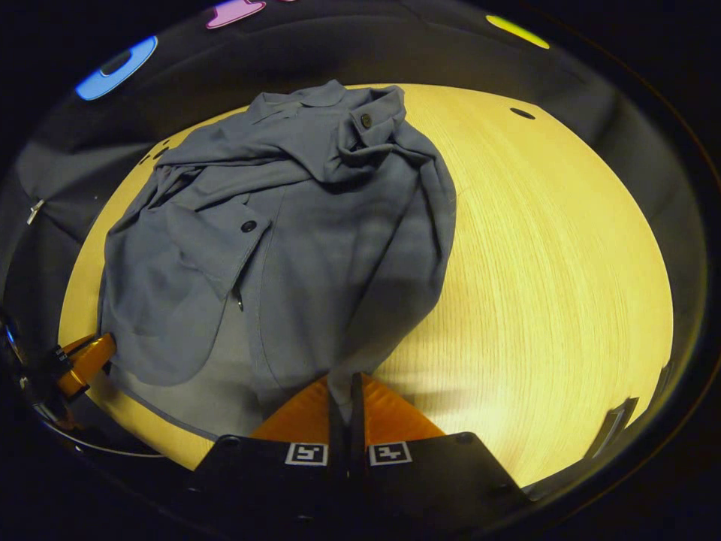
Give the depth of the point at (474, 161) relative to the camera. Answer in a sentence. Its depth is about 22.3 cm.
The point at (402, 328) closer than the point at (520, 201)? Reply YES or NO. YES.
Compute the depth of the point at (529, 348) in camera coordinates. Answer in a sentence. It's 13.1 cm away.
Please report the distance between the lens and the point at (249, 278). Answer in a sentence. I'd say 17.1 cm.
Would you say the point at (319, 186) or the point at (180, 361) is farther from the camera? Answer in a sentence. I think the point at (319, 186).
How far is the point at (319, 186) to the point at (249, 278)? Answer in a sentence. I'd say 11.8 cm.
